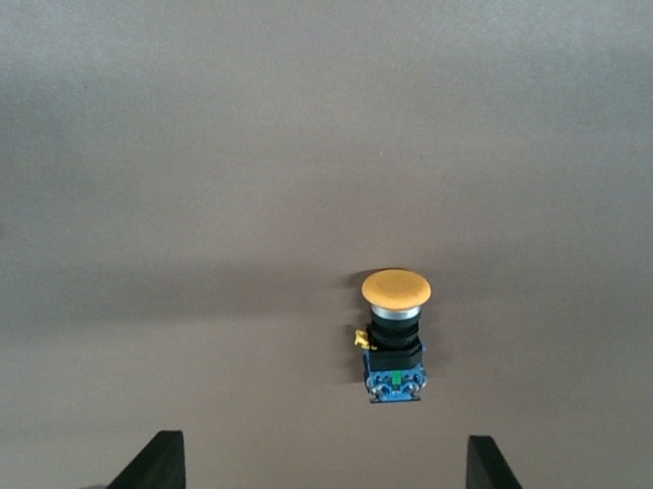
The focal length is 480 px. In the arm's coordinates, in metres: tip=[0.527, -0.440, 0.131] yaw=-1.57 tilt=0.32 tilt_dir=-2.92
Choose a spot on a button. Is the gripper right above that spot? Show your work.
Button: at (395, 338)
Spot straight below the gripper: (321, 293)
Error right in the picture ≈ 0.041 m
Error up in the picture ≈ -0.018 m
Picture right, in the arm's axes = (cos(yaw), sin(yaw)) = (cos(-1.57), sin(-1.57)) = (0.001, -1.000)
Picture up, in the arm's axes = (-sin(yaw), cos(yaw)) = (1.000, 0.001)
Move = error right × picture right + error up × picture up = 0.041 × (0.001, -1.000) + (-0.018) × (1.000, 0.001) = (-0.018, -0.041) m
Target = tip + move = (0.527, -0.440) + (-0.018, -0.041) = (0.509, -0.481) m
Length of the move = √((-0.018)² + (-0.041)²) = 0.045 m
Lined up (within 0.02 m)? 0.045 ≥ 0.02, so no
